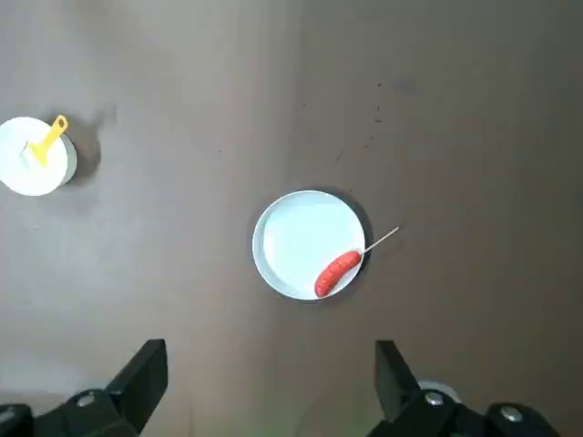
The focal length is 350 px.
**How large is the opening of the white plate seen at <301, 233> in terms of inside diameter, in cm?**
17

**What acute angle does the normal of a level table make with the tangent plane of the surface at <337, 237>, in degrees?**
88

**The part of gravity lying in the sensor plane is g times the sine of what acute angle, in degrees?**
9

